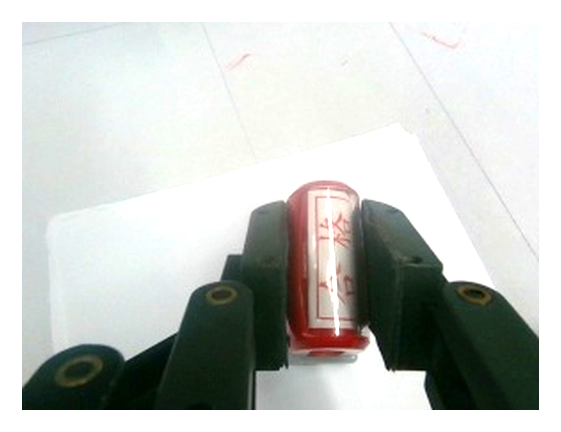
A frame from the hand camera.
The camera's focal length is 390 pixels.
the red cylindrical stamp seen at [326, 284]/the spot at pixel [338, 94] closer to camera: The red cylindrical stamp seen at [326, 284]
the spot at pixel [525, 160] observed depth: 16.7 cm
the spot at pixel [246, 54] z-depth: 18.4 cm
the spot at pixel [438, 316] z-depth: 7.0 cm
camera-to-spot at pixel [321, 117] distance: 17.2 cm
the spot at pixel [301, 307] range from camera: 9.2 cm
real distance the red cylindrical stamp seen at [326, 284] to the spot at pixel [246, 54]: 13.3 cm
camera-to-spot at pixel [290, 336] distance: 9.2 cm
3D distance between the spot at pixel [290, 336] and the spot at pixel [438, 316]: 3.6 cm
